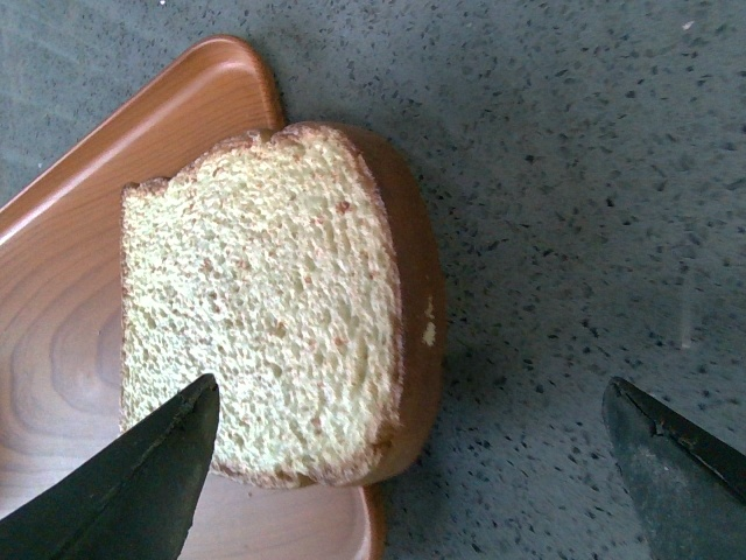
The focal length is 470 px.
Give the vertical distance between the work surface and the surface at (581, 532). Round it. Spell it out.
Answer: zero inches
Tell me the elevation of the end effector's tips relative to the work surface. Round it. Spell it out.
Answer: two inches
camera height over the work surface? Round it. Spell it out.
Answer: five inches
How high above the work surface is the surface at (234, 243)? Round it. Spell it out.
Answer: one inch
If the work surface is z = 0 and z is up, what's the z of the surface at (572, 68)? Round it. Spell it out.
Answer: zero inches
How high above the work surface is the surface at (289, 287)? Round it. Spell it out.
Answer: one inch
